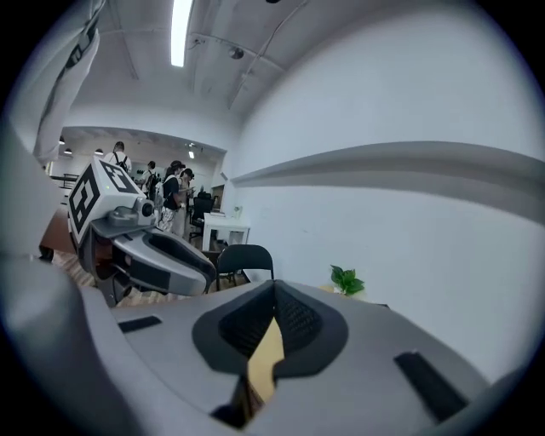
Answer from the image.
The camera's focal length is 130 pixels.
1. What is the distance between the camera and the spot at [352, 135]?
Approximately 52.2 cm
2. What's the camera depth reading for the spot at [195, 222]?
Approximately 274.3 cm
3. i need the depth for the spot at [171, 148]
Approximately 350.5 cm
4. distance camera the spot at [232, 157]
Approximately 285.5 cm
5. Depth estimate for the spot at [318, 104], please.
Approximately 74.0 cm
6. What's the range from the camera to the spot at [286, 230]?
Approximately 115.3 cm
